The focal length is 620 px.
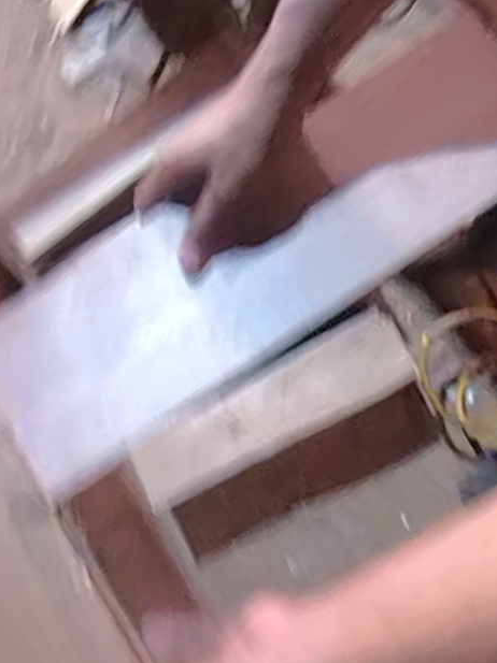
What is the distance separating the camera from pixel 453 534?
0.35 meters

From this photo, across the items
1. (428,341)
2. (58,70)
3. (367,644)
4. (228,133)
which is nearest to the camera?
(367,644)

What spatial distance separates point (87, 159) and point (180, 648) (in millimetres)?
921

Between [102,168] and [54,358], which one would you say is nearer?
[54,358]

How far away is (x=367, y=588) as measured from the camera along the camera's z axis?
14.75 inches

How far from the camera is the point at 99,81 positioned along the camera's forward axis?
1355mm

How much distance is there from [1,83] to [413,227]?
124.3 centimetres

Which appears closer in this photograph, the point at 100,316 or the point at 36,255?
the point at 100,316

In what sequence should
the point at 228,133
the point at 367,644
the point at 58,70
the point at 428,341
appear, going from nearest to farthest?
the point at 367,644 < the point at 228,133 < the point at 428,341 < the point at 58,70

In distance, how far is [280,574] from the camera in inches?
45.67

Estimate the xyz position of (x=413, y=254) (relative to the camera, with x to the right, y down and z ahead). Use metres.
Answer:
(0.120, -0.057, 0.454)

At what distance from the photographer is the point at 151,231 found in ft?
1.53

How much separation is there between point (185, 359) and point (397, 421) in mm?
857

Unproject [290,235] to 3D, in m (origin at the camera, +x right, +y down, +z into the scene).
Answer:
(0.031, -0.071, 0.456)

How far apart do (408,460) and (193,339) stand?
0.86 m

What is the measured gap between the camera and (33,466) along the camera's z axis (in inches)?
16.99

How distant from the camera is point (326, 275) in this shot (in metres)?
0.46

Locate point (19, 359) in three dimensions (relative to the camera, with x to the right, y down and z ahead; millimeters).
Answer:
(-168, 20, 449)

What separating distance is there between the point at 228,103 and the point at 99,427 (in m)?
0.24

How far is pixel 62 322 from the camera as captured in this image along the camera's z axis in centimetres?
45.4

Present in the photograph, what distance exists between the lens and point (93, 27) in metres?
1.33

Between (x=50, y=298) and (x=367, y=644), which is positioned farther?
(x=50, y=298)

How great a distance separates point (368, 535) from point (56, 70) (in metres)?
1.18
